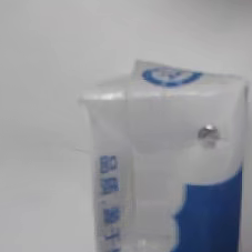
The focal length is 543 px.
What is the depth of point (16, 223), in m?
0.217
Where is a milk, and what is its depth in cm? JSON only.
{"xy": [165, 210], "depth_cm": 11.7}
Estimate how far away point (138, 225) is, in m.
0.119
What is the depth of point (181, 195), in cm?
11.6
